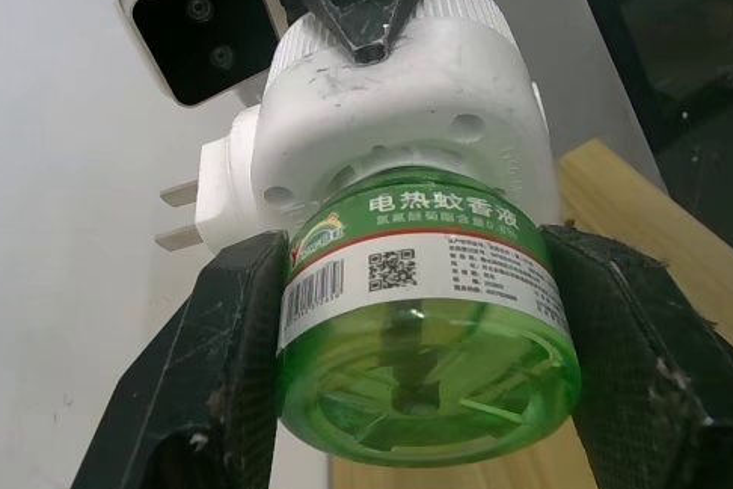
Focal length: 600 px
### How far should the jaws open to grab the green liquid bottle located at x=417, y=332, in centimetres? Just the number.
3.7

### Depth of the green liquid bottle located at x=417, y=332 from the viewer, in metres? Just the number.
0.069

